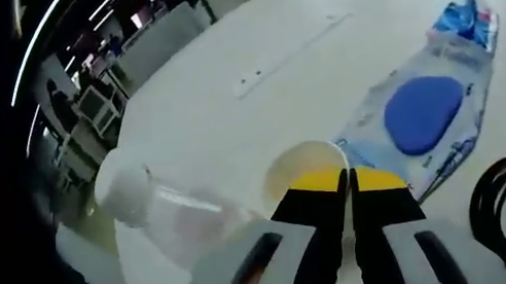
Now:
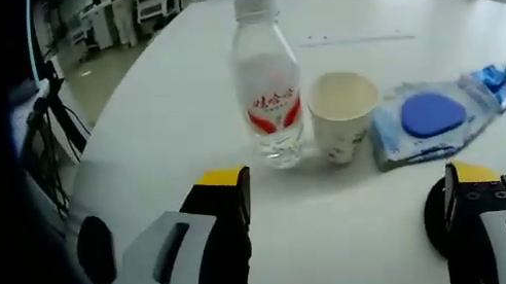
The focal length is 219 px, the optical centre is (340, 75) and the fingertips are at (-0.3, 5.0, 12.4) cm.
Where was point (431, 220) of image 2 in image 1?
[487, 240]
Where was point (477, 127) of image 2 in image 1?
[480, 96]
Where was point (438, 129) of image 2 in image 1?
[441, 126]
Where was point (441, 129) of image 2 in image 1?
[444, 124]
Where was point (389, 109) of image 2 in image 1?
[373, 135]
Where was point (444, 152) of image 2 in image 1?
[462, 154]
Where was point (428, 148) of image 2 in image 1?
[443, 162]
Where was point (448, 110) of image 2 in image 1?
[439, 93]
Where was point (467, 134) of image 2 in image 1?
[474, 113]
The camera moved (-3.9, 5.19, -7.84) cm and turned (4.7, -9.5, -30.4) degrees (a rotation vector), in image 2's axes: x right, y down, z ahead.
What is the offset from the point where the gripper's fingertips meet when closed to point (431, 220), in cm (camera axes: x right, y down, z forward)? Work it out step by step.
Same point in image 1: (487, 240)
Lens distortion: too large to triangulate
Depth ~ 15.9 cm
Right of the camera ~ 8.5 cm
Down from the camera ~ 13.6 cm
Offset = (right, down, depth) - fingertips = (8.5, 13.6, 15.9) - (-0.3, 5.0, 12.4) = (8.8, 8.6, 3.5) cm
Would the fingertips close on that exact spot? no
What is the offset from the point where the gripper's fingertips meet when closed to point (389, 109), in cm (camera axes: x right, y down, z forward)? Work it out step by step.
Same point in image 1: (373, 135)
Lens distortion: small
Corrected for the turn = (373, 135) rotated by (-4.7, 9.5, 30.4) degrees = (369, 175)
Shift in y = 175 - 109 = 66 px
Pixels from centre = 175 - 75 = 100 px
Depth = (focal length * move down - pixels from centre * move ahead) / shift = (219 * 5.19 - 100 * (-7.84)) / 66 = (1136.61 - (-784)) / 66 = 1920.61 / 66 = 29.1 cm
Right of the camera = (x - centre x) * depth / focal length = (389 - 340) * 29.1 / 219 = 6.5 cm
Down from the camera = (y - centre y) * depth / focal length = (109 - 75) * 29.1 / 219 = 4.5 cm
Offset = (right, down, depth) - fingertips = (6.5, 4.5, 29.1) - (-0.3, 5.0, 12.4) = (6.8, -0.5, 16.7) cm
Would the fingertips close on that exact spot? no
